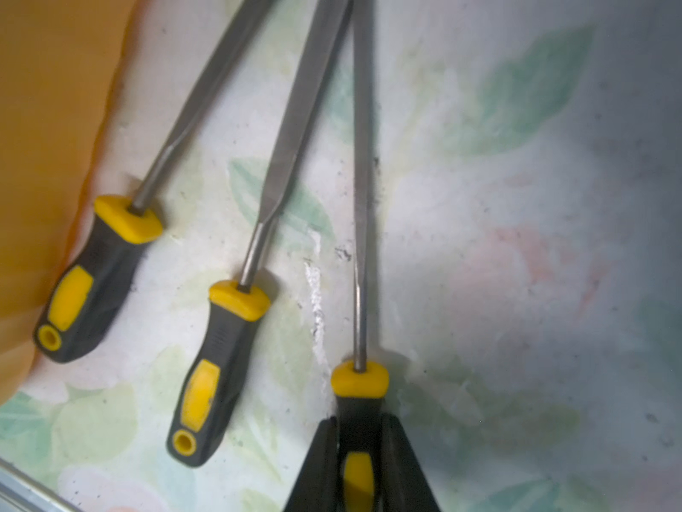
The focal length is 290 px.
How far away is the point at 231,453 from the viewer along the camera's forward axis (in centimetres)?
10.9

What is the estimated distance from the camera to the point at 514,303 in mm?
79

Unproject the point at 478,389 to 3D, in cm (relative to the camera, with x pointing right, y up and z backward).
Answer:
(4.2, -3.8, -8.6)

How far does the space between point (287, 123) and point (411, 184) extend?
3.7 centimetres

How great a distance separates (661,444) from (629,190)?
2.75 inches

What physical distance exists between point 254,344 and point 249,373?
1.1cm

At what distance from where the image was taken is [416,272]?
8.2cm

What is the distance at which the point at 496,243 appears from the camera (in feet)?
0.25

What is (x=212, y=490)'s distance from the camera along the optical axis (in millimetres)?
115

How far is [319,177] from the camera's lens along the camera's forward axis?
82 millimetres

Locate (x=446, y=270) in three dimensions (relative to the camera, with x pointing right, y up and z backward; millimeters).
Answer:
(30, -4, -80)

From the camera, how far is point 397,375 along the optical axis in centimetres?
8.9

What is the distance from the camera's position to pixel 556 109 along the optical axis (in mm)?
68

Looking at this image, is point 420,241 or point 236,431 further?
point 236,431

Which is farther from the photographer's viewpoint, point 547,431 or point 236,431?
point 236,431

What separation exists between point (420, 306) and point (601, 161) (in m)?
0.06

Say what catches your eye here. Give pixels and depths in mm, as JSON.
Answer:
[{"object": "outer file", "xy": [89, 284], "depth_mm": 88}, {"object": "flowery mat", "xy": [560, 265], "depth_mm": 74}]
